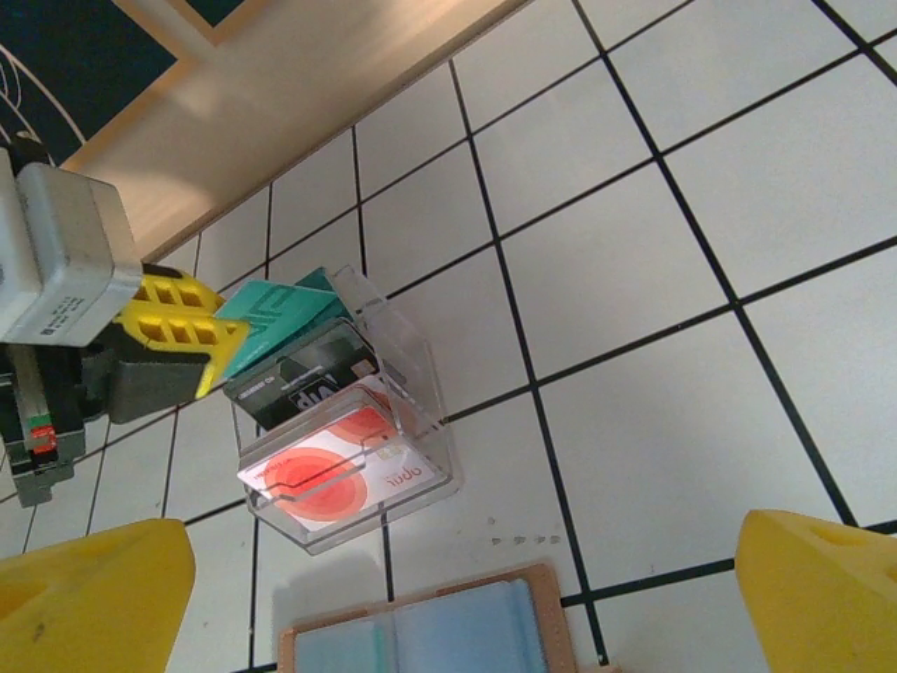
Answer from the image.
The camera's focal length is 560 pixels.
### Would a 0.09 m advance of the TCP along its approach vector fall short of the teal credit card near x=282, y=314?
yes

### is the teal credit card near x=282, y=314 left of the jaws
yes

